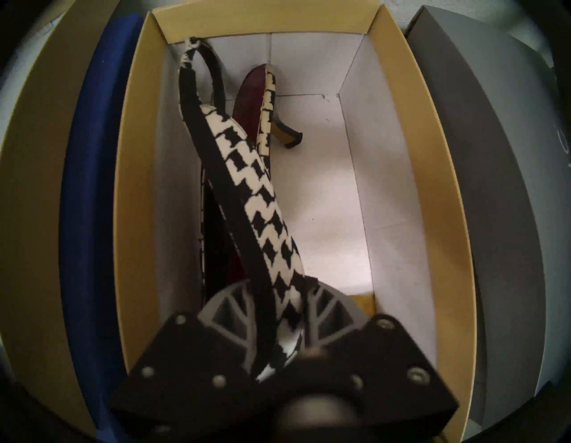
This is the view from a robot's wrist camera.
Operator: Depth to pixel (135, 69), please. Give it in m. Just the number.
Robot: 0.091
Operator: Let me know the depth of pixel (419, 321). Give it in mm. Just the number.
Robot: 115
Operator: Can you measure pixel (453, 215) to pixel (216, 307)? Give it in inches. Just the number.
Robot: 4.2
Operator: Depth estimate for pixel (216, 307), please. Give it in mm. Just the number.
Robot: 83
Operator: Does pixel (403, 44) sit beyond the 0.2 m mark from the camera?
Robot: No
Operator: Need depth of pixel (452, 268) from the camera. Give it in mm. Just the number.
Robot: 89
